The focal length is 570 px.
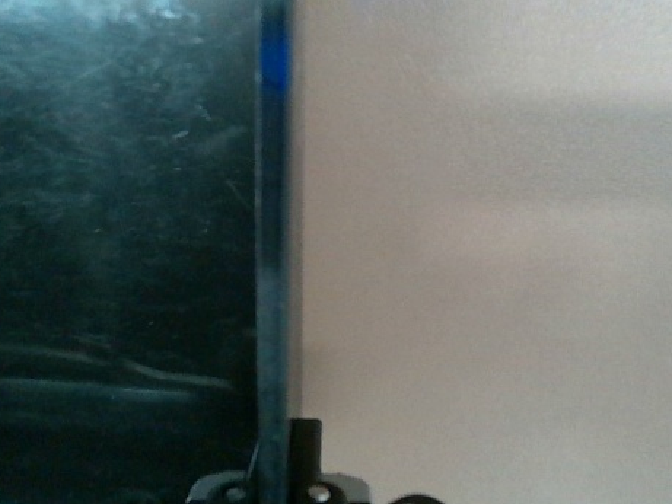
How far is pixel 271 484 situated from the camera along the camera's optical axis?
0.112 meters

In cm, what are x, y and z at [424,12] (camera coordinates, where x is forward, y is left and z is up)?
(16.6, -2.6, 7.1)

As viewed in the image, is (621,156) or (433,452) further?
(433,452)

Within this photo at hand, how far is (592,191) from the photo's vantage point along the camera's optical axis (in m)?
0.186

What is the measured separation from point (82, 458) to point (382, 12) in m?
0.200

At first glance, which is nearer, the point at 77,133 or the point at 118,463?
the point at 77,133

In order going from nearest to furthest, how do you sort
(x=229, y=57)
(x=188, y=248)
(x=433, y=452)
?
1. (x=229, y=57)
2. (x=188, y=248)
3. (x=433, y=452)

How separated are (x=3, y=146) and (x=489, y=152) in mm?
159

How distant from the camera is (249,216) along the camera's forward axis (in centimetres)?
19.0

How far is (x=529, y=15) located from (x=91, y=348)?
187mm

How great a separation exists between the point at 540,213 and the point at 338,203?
6.7 cm

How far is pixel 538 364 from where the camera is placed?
0.209 metres

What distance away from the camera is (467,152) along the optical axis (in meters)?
0.181

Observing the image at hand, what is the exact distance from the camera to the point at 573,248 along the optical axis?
193 mm

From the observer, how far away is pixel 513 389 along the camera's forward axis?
21.3 cm

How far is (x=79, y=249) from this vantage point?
0.195 metres

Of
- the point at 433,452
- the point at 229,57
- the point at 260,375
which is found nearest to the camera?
the point at 260,375

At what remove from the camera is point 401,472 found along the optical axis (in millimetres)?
227

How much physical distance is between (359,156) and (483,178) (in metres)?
0.041

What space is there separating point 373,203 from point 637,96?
0.088m

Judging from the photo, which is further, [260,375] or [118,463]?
[118,463]

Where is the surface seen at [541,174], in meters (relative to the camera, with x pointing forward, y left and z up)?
(0.184, -0.067, 0.025)

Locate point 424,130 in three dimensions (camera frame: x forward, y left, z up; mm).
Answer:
(179, -28, 39)
